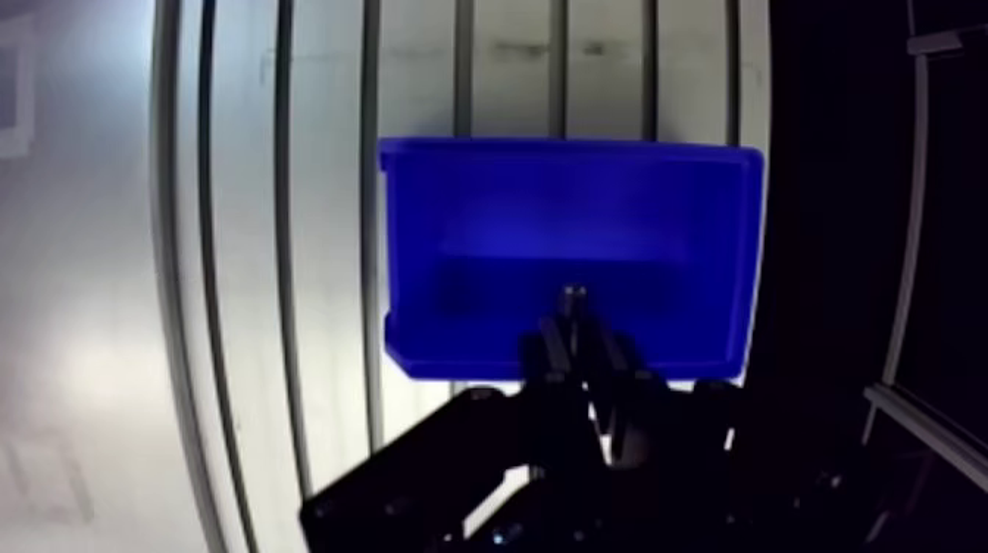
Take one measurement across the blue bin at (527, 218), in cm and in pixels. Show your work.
Physical span ~ 17.0 cm
Edge pixels: (388, 258), (756, 263)
Apparent span = sqrt((756 - 388)**2 + (263 - 258)**2) = 368 px
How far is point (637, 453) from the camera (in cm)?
12.3
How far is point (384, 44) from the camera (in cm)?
27.8
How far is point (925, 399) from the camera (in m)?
1.245
